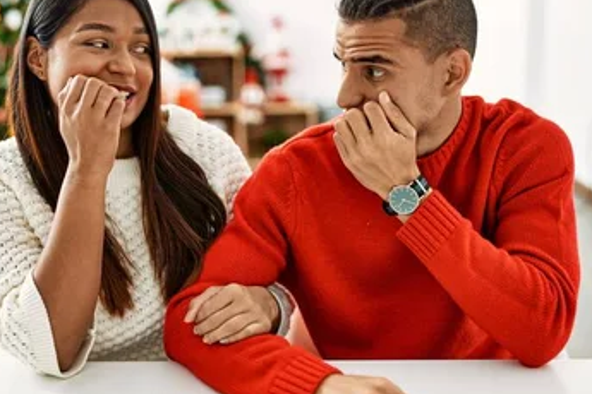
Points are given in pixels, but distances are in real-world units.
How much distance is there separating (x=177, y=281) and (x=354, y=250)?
291 millimetres

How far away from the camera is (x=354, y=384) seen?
114 centimetres

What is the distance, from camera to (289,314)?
1.49 m

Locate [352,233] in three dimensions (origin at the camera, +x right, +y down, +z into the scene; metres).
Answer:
(0.09, 0.06, 1.51)

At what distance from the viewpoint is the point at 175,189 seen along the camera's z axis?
1.62 metres

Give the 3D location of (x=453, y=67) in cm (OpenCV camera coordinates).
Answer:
(25, -20, 150)

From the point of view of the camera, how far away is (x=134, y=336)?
5.12 ft

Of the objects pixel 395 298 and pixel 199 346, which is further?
pixel 395 298

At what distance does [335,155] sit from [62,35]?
47 cm

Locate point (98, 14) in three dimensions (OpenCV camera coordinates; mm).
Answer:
(-307, -284, 1485)

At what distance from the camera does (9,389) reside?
1210 millimetres

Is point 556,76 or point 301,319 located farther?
point 556,76

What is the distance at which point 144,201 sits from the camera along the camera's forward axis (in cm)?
157

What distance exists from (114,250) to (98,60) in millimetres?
301

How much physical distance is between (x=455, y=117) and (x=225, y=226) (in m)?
0.41

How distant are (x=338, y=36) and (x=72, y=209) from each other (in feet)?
1.58

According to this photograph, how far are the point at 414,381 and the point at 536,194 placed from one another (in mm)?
386

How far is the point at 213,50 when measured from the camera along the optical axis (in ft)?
21.6

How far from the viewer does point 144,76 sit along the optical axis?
5.02 feet

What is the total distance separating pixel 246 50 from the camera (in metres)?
6.73

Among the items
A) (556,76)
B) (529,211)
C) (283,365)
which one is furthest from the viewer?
(556,76)

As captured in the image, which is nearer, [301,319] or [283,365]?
[283,365]

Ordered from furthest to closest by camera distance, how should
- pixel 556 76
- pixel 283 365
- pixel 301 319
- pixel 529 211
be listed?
1. pixel 556 76
2. pixel 301 319
3. pixel 529 211
4. pixel 283 365
